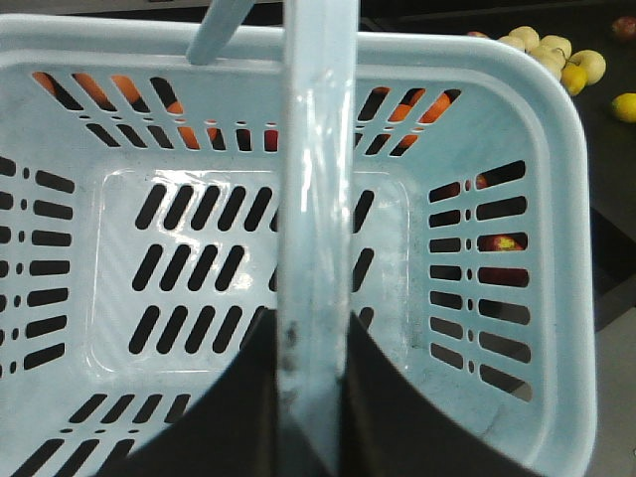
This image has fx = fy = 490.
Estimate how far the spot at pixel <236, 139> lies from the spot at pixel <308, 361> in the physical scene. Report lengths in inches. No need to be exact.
approx. 9 in
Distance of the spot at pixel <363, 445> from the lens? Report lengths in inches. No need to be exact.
approx. 3 in
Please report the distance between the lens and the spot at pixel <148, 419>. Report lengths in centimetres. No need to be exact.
approx. 28 cm
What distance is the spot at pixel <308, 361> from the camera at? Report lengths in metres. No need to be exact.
approx. 0.09 m
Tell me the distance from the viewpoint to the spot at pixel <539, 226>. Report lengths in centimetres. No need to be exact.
approx. 22 cm
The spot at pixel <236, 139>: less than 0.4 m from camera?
yes
